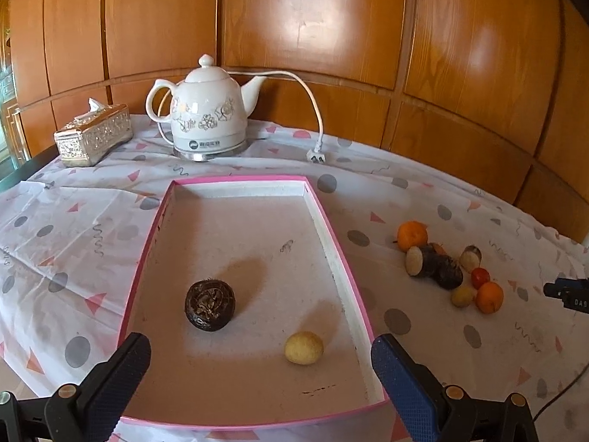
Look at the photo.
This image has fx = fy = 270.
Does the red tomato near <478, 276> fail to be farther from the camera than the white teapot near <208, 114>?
yes
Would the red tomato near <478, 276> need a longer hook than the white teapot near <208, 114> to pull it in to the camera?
no
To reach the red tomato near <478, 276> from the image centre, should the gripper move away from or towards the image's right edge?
towards
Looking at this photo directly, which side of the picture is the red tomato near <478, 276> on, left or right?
right
